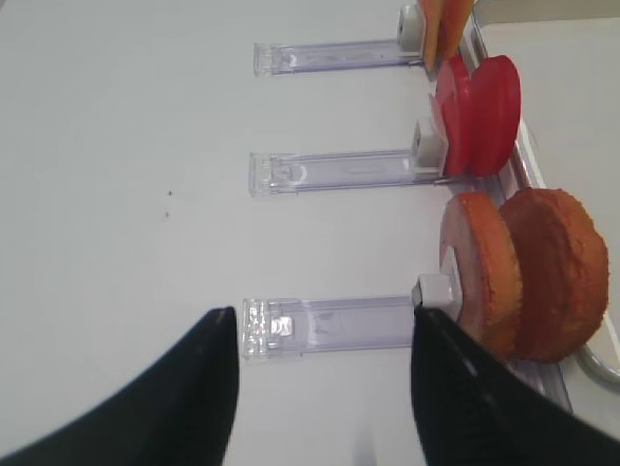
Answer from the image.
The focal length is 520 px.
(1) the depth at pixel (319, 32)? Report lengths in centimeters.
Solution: About 49.9 centimeters
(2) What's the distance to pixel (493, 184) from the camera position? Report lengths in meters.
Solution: About 0.384 meters
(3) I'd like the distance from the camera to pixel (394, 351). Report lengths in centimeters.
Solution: About 32.3 centimeters
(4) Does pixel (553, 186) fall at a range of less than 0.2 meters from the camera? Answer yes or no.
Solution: No
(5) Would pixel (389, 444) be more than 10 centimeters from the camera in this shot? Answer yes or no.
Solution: Yes
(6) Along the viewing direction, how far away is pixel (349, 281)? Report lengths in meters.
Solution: About 0.350 meters
